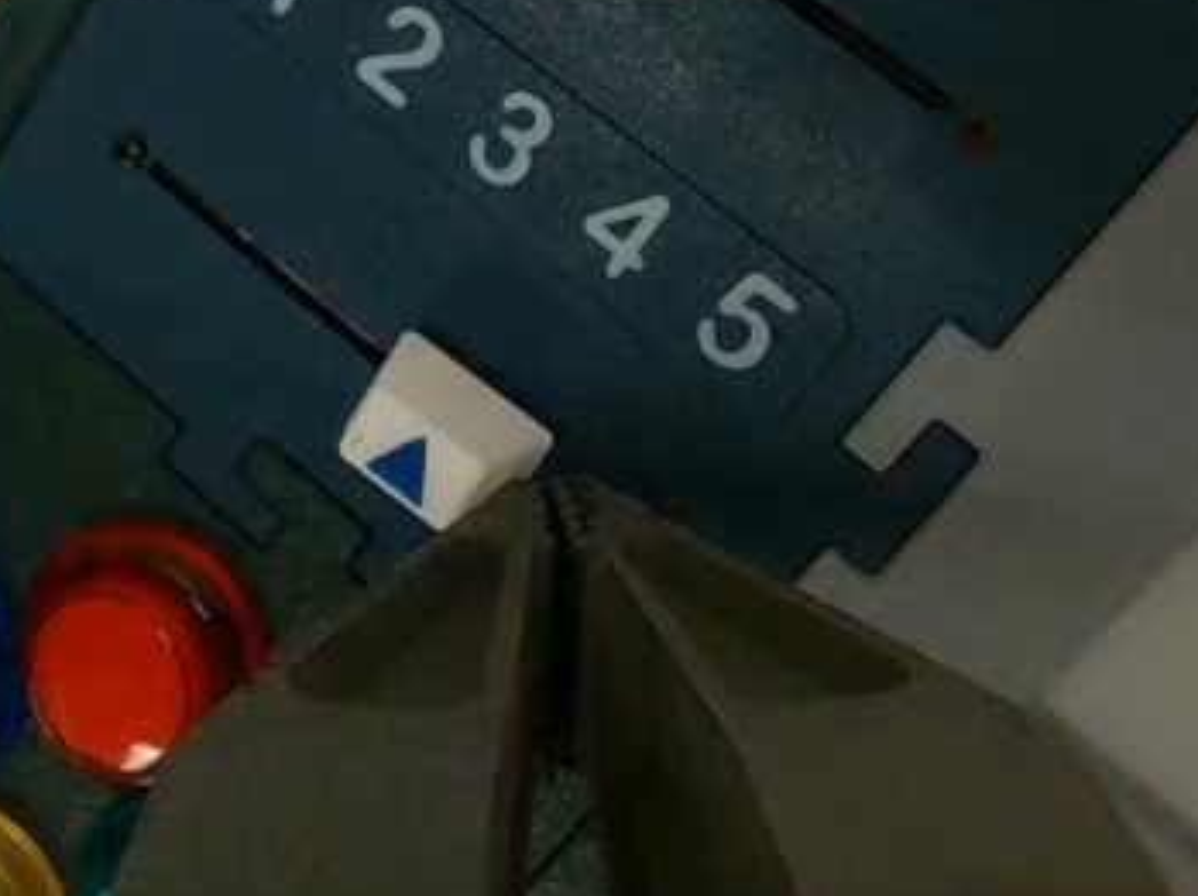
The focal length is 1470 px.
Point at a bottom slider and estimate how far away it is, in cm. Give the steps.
Pixel: (437, 434)
Opposite edges: (397, 498), (484, 383)
Apparent size = √((484 - 397)² + (498 - 383)²) = 144 px
Physical size ≈ 1.5 cm
Depth = focal length × physical size / apparent size = 1470 × 1.5 / 144 = 15.3 cm
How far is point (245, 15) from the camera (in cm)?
15.9
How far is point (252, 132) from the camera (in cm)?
16.0
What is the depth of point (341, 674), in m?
0.093
